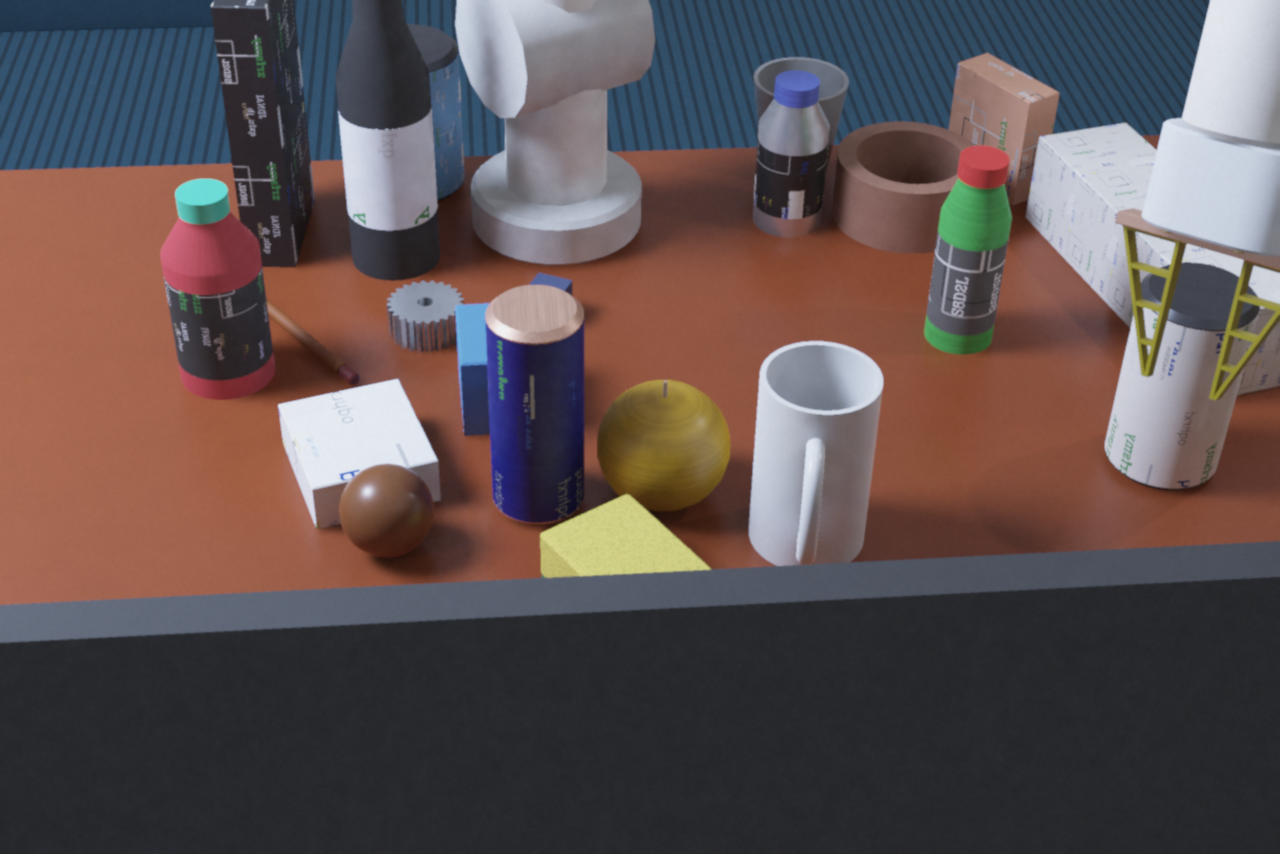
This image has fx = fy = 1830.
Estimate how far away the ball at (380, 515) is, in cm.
100.4
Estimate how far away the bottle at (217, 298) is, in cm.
113.8
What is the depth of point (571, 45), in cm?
116.9
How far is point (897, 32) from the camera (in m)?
3.56
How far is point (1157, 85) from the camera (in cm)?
340.8
